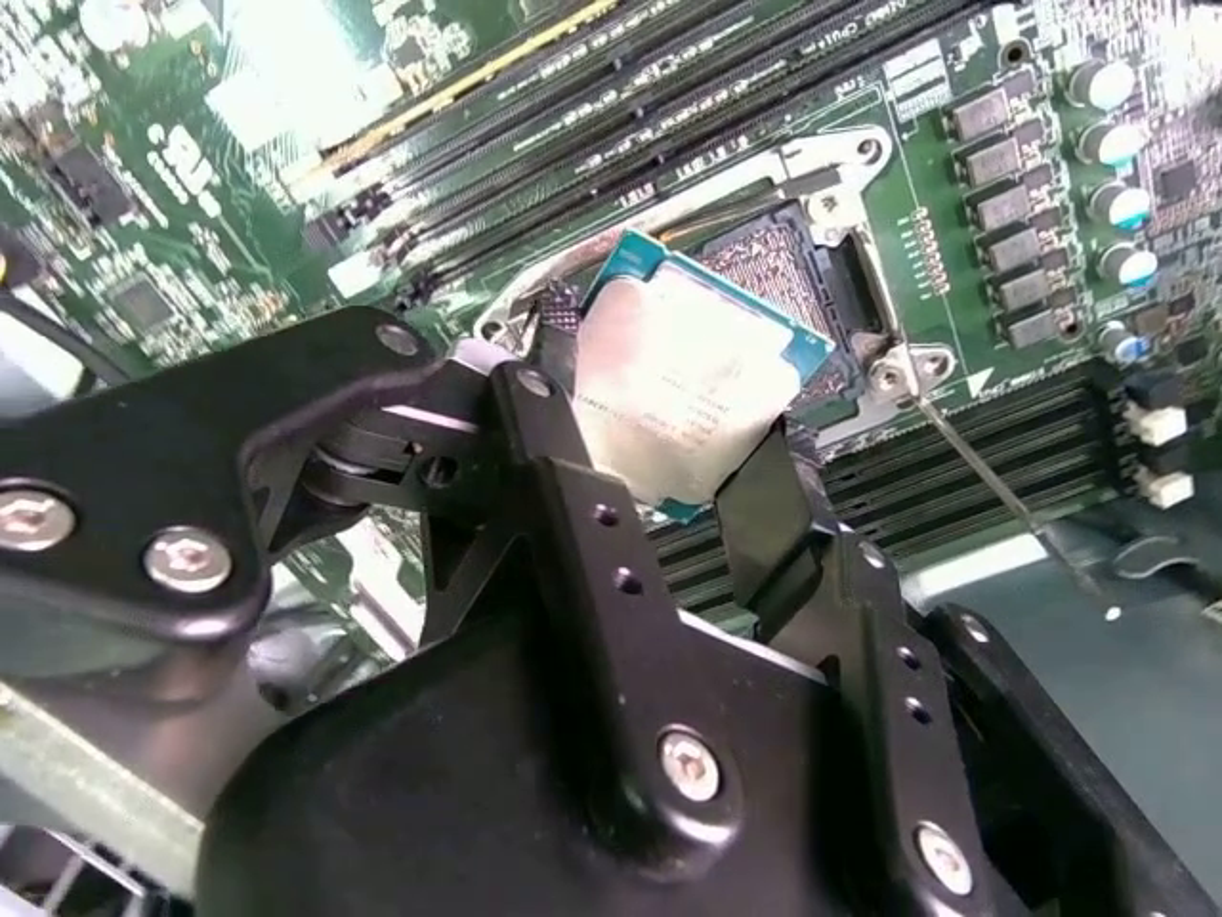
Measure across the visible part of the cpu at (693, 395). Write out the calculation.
Actual size: about 4.2 cm
Endpoints: (579, 327), (762, 437)
Size in pixels = sqrt((762 - 579)^2 + (437 - 327)^2) = 214 px
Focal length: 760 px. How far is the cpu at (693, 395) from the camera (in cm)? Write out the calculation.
Depth = focal length * actual size / size in pixels = 760 * 4.2 / 214 = 14.9 cm
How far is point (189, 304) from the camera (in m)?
0.18
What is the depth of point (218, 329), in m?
0.19
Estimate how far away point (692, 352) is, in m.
0.14
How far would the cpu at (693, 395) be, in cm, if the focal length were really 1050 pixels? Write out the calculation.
Depth = focal length * actual size / size in pixels = 1050 * 4.2 / 214 = 20.6 cm
